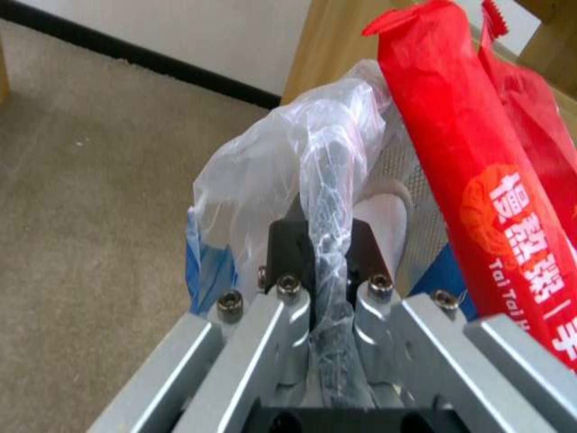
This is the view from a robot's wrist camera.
Next, the distance between the point at x=535, y=224 and the point at x=388, y=24. Use centimeters. No need to be exact.
Answer:
About 8 centimeters.
How far is the point at x=229, y=180 from the point at x=125, y=280? Use centimeters. No need to be exact.
Answer:
About 48 centimeters.
distance the point at x=225, y=396 and the point at x=22, y=107
Use centimeters. No need to be exact.
Answer:
About 90 centimeters.
Which of these is closer to the viewer: the point at x=22, y=107 or the point at x=225, y=396?
Answer:
The point at x=225, y=396.
